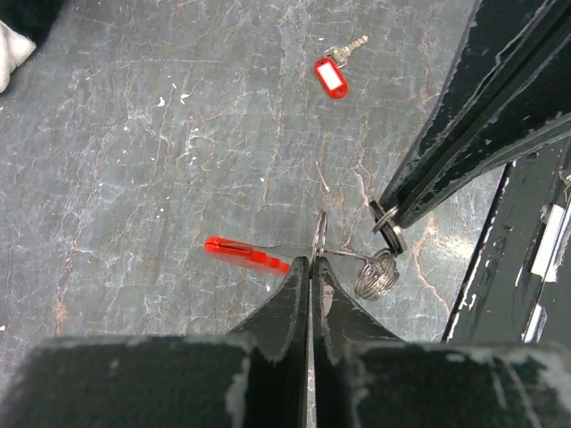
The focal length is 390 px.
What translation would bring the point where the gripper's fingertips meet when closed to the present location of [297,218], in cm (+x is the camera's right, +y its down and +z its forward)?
(0.2, -1.4, 22.1)

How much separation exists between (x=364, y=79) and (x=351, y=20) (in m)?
0.074

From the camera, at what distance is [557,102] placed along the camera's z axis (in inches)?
2.77

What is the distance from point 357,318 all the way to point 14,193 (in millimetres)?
442

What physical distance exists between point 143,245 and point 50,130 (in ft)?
0.552

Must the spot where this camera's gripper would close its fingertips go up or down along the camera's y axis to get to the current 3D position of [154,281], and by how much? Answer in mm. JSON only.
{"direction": "down", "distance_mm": 45}

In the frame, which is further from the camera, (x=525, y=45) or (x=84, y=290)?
(x=84, y=290)

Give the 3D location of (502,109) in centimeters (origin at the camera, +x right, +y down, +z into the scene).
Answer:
(4.6, -2.2, 7.8)

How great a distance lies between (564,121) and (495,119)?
1.3 centimetres

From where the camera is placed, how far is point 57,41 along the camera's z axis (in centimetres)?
45.2

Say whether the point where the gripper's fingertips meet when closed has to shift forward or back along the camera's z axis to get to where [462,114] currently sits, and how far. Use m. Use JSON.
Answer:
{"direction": "back", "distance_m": 0.064}

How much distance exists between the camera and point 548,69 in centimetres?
6.9

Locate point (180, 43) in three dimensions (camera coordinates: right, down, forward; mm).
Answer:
(-114, -188, 432)

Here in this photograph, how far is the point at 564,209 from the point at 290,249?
0.845 ft

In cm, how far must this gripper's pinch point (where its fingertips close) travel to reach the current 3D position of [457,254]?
24.5

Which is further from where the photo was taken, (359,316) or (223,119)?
(223,119)

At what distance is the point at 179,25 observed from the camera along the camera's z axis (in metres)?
0.437

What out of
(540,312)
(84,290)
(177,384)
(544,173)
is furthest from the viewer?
(84,290)

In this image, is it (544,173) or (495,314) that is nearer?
(495,314)

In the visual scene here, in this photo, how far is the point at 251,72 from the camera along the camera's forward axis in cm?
41.3

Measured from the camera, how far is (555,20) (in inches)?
2.57

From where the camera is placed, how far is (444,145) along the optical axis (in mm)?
93

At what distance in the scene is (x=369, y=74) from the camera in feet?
1.296

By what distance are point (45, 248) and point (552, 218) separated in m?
0.488

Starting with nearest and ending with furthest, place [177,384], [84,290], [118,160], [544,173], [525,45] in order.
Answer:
[177,384] < [525,45] < [544,173] < [84,290] < [118,160]

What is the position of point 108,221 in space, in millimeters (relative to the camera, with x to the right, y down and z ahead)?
(-174, 8, 394)

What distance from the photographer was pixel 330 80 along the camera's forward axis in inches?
15.59
